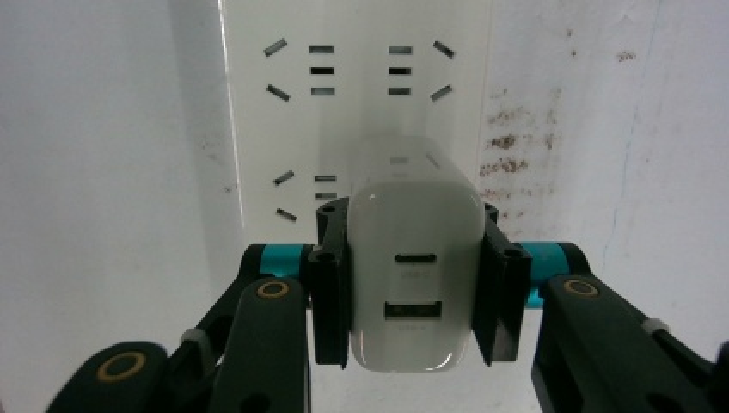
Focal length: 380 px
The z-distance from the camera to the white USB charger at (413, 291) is 9 centimetres.
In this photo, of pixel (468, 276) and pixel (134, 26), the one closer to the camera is pixel (468, 276).
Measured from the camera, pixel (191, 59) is 14 centimetres away.
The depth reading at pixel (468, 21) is 12 centimetres.
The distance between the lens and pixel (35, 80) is 14 centimetres.
